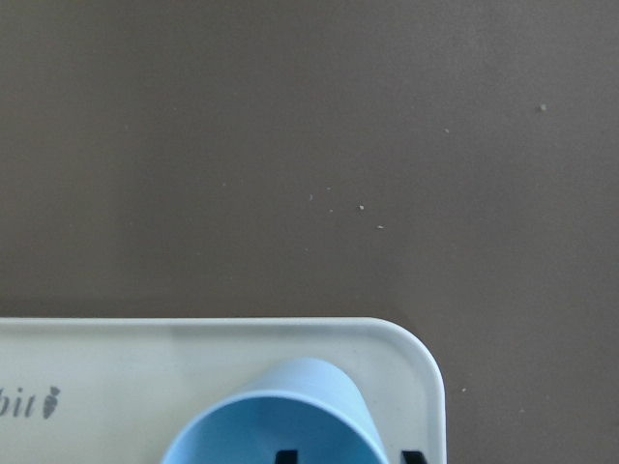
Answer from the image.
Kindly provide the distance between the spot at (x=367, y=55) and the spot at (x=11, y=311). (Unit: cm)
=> 22.7
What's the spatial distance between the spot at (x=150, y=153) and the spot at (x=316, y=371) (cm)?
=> 13.8
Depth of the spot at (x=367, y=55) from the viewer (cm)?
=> 22.0
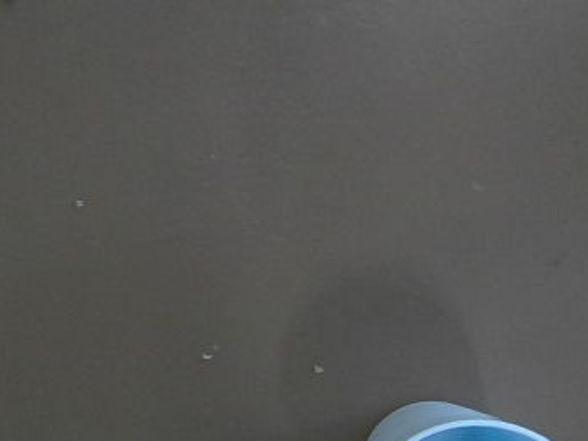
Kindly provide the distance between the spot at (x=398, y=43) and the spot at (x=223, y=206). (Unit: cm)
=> 9.8
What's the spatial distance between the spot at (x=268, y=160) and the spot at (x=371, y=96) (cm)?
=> 5.0
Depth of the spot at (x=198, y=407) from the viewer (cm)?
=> 32.7
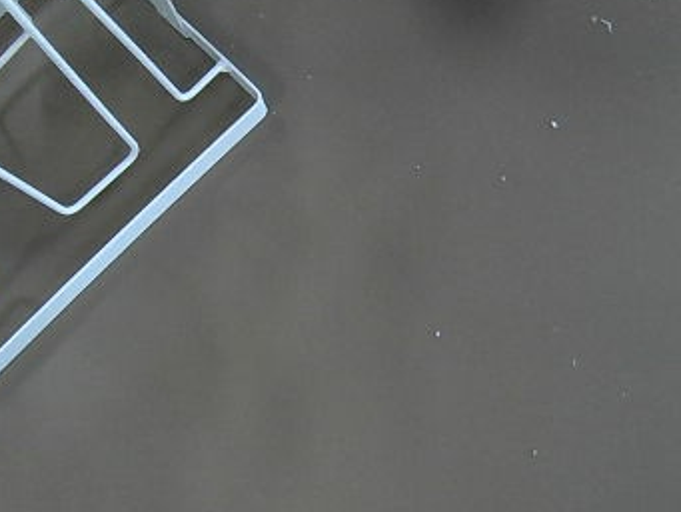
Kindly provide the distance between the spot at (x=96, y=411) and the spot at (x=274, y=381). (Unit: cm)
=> 7.9
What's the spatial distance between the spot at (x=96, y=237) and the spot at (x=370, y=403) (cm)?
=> 14.6
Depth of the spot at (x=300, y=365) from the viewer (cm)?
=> 40.7
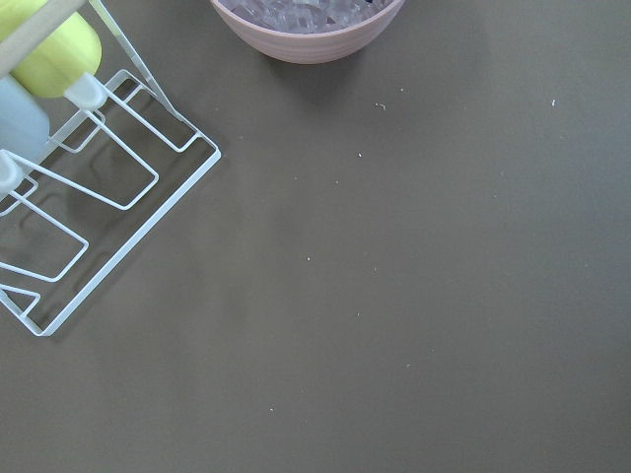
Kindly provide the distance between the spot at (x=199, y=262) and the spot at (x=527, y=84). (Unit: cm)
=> 35.9
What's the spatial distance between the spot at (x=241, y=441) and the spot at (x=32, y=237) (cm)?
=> 26.5
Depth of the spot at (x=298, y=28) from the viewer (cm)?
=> 40.7
